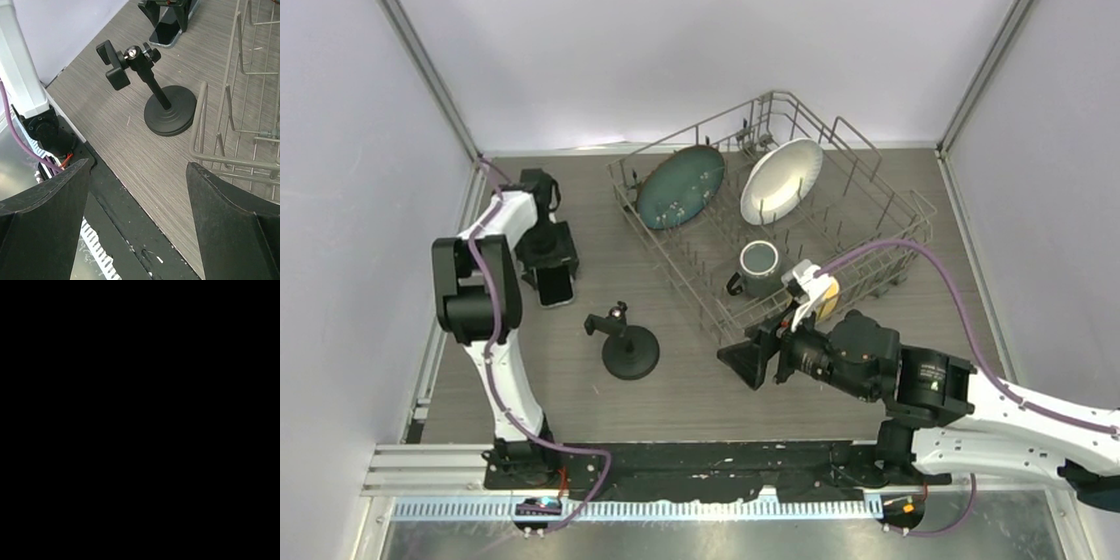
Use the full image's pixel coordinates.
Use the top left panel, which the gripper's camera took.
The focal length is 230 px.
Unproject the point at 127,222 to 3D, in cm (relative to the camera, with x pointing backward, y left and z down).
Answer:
(-41.7, 2.2, 15.1)

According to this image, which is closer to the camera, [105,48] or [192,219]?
[105,48]

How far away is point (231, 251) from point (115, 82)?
0.884 ft

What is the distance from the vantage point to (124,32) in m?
0.628

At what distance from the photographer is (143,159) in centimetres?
45.4

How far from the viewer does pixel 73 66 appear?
668mm

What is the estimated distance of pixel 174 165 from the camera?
42.1 centimetres

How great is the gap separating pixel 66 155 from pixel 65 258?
0.440 m

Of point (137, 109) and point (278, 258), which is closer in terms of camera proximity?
point (278, 258)

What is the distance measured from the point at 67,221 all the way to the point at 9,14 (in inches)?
12.96

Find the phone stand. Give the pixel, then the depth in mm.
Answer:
(164, 99), 425 mm

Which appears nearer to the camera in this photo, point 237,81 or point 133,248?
point 133,248

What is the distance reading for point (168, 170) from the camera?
16.65 inches

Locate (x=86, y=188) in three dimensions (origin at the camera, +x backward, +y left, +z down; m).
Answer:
(-0.144, 0.034, 0.031)

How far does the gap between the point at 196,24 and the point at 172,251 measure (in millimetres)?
484

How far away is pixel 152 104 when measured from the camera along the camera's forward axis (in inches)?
18.61

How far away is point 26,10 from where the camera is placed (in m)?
0.602

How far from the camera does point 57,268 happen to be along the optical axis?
0.310 ft
